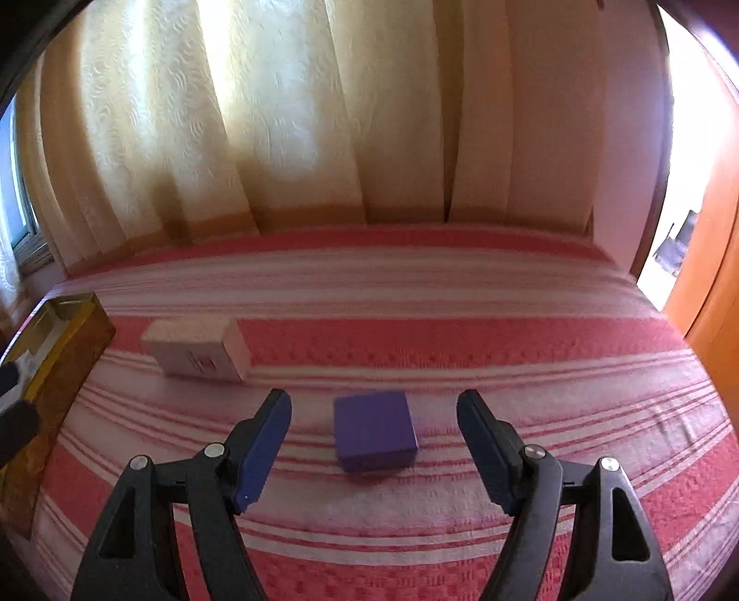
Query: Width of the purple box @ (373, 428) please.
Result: About 0.040 metres, judging by the image.
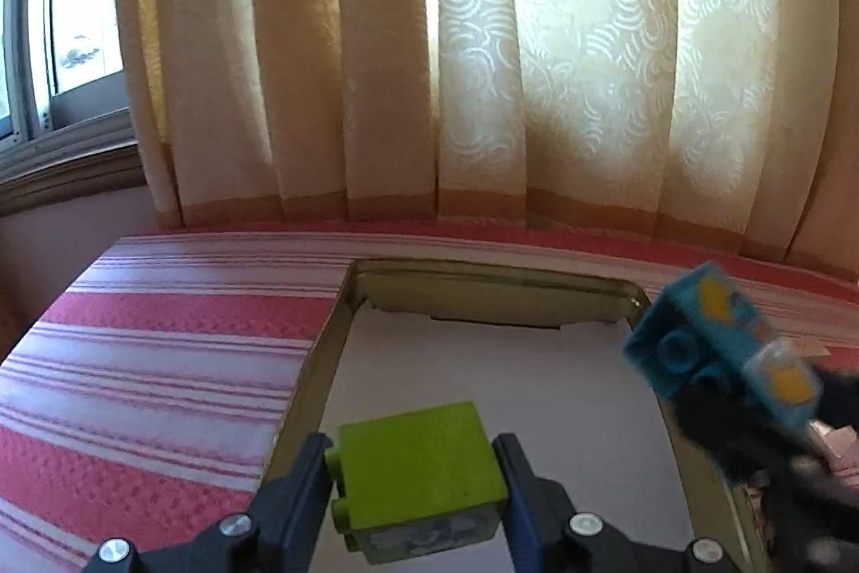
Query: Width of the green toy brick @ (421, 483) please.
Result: About 0.041 metres, judging by the image.
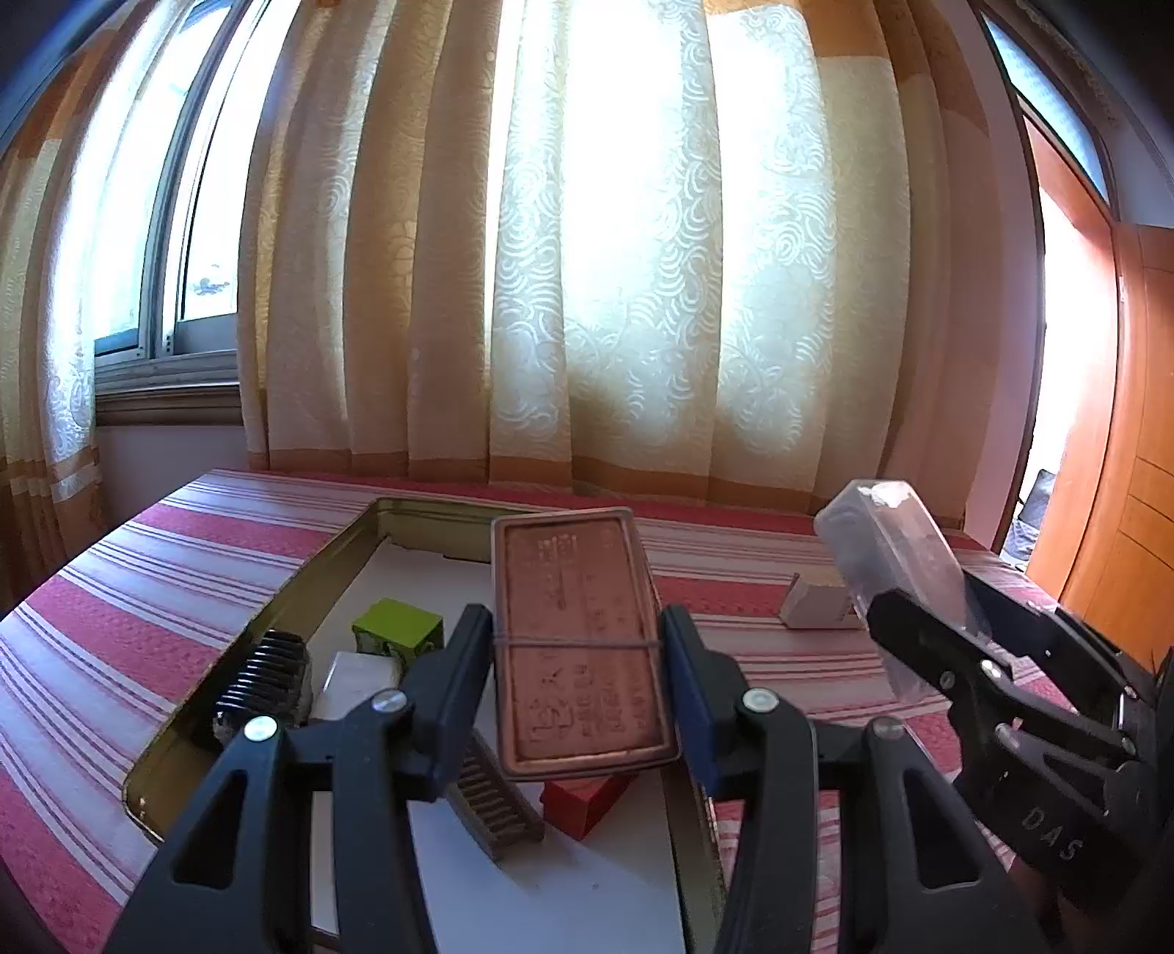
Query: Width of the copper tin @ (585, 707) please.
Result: About 0.040 metres, judging by the image.
